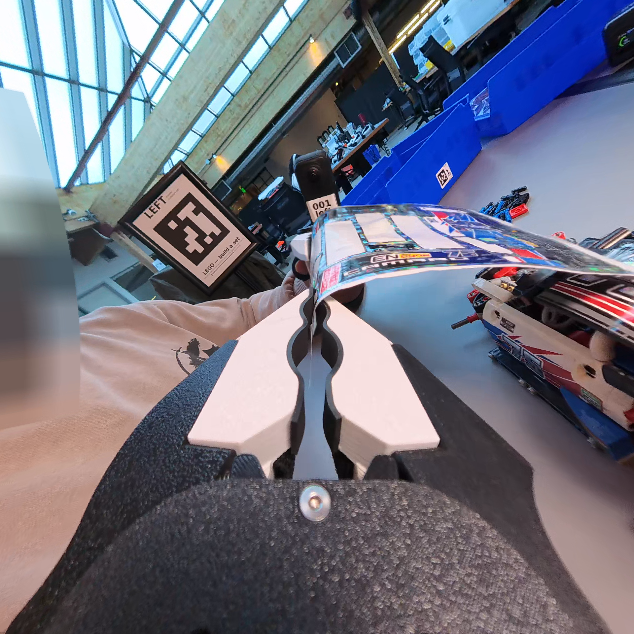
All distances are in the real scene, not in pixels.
### How far does the spot at pixel (x=550, y=257) sit from the spot at pixel (x=51, y=524)? Use a full sentence.
distance from the spot at pixel (x=51, y=524) to the spot at pixel (x=550, y=257) is roughly 0.374 m

### Could you estimate how far the spot at pixel (x=594, y=377) is from the camera? Use a full sentence.
From the lens, the spot at pixel (x=594, y=377) is about 0.127 m away.

### Tell me the distance from the viewpoint to the spot at pixel (x=550, y=257). Use a full sentence.
The spot at pixel (x=550, y=257) is at a depth of 0.125 m.

### What distance is the spot at pixel (x=384, y=379) from the camera at? Use a full sentence.
The spot at pixel (x=384, y=379) lies at roughly 0.081 m from the camera.

### Of the spot at pixel (x=609, y=344) and the spot at pixel (x=51, y=524), which one is farther from the camera? Use a full sentence.
Of the spot at pixel (x=51, y=524) and the spot at pixel (x=609, y=344), the one farther from the camera is the spot at pixel (x=51, y=524).

### Can you estimate how far the spot at pixel (x=609, y=344) is from the spot at pixel (x=384, y=379)? Use a full sentence.
As the crow flies, the spot at pixel (x=384, y=379) to the spot at pixel (x=609, y=344) is 0.115 m.

